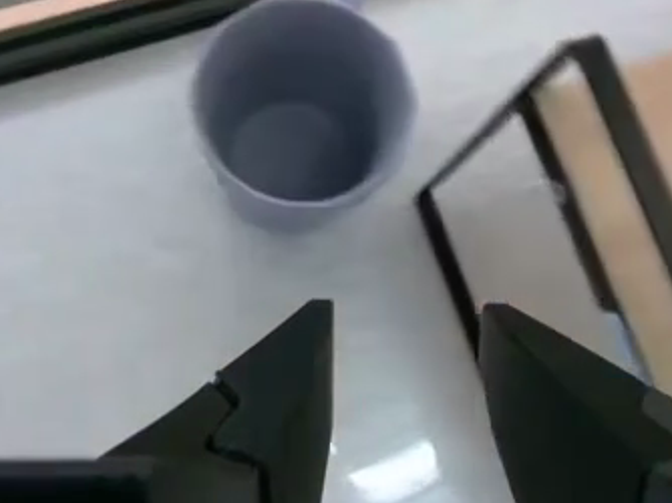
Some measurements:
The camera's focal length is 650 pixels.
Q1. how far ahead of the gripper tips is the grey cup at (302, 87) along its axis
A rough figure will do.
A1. It's 24 cm.

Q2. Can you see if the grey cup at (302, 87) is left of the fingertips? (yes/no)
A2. Yes

